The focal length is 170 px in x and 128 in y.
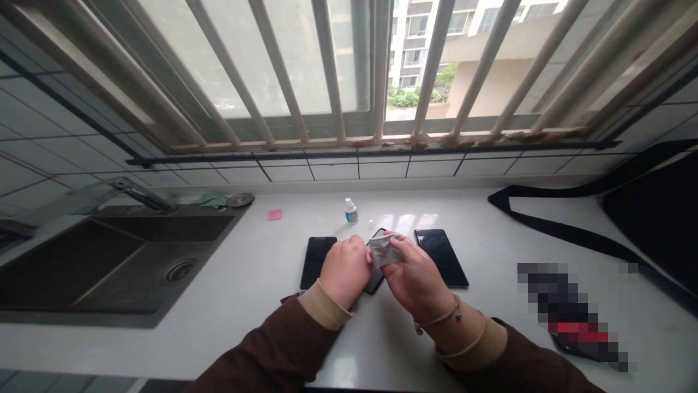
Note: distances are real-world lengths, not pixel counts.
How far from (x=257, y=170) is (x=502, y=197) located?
76.9 cm

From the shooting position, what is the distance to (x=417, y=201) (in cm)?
55.5

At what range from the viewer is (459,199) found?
554mm

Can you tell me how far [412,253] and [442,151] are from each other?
1.270 ft

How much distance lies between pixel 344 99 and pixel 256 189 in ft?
1.604

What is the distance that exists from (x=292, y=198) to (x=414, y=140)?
17.82 inches

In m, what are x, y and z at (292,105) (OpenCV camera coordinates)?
(-0.143, -0.284, 0.407)

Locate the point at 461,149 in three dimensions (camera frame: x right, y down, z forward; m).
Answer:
(0.293, -0.174, 0.475)

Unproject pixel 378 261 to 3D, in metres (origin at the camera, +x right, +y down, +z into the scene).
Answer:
(0.042, 0.148, 0.303)

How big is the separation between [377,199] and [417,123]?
0.298 meters

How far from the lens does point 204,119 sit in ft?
1.466

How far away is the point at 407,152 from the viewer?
0.486 metres

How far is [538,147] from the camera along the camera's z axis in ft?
1.521

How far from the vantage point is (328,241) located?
427 millimetres

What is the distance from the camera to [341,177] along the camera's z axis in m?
0.566

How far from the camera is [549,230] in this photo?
422mm

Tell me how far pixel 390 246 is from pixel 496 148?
46.0cm

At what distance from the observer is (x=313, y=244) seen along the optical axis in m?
0.413
